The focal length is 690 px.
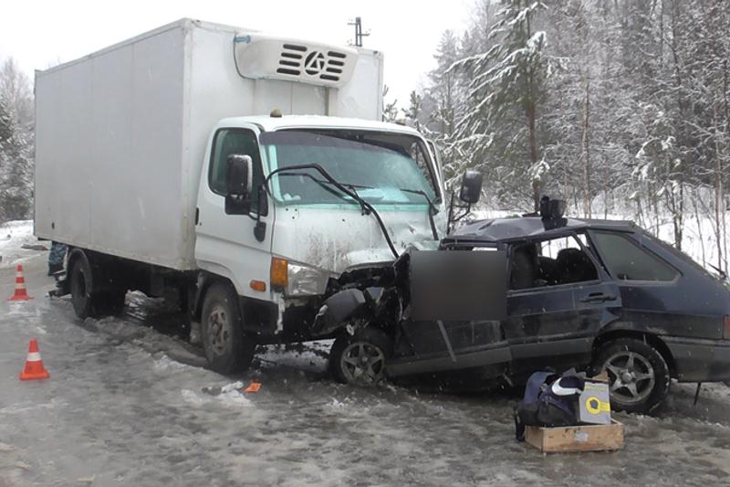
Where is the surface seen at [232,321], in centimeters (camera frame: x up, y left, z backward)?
(-77, 132, -688)

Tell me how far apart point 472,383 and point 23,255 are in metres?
20.8

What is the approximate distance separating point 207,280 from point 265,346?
1613 millimetres

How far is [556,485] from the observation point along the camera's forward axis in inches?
168

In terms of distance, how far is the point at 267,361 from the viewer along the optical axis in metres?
7.91

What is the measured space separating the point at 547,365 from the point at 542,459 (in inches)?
46.0

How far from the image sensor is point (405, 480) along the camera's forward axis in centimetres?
441

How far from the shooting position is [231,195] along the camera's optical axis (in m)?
6.38

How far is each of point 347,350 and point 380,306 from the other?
0.60 m

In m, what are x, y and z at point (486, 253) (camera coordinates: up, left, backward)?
(-0.09, -1.05, -5.97)

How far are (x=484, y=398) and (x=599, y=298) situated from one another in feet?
4.61

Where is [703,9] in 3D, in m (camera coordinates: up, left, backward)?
(4.80, -6.96, -14.27)

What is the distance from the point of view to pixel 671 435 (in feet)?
17.0

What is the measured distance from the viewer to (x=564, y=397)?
16.0 feet

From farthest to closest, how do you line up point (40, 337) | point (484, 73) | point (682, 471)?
point (484, 73), point (40, 337), point (682, 471)

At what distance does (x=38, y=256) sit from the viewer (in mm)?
22344

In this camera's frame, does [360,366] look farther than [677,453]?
Yes

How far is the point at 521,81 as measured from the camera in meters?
19.8

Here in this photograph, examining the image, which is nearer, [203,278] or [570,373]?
[570,373]

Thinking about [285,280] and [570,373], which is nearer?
[570,373]

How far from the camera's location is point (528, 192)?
2161cm

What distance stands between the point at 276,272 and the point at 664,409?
356 centimetres

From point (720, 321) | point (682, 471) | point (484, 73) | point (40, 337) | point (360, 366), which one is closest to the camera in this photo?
point (682, 471)
